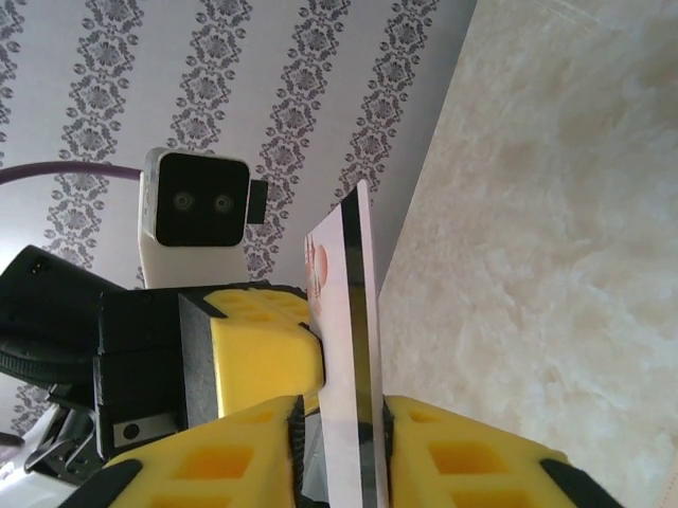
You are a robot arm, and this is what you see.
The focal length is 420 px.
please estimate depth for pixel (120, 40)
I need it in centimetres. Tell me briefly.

Around 56.8 centimetres.

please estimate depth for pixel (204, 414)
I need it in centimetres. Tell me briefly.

Around 13.8 centimetres.

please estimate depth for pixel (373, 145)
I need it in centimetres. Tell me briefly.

Around 68.4 centimetres.

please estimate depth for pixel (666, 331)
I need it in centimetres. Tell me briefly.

Around 24.9 centimetres.

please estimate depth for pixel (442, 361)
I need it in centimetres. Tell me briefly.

Around 46.3 centimetres.

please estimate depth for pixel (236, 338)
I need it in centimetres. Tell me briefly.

Around 12.6 centimetres.

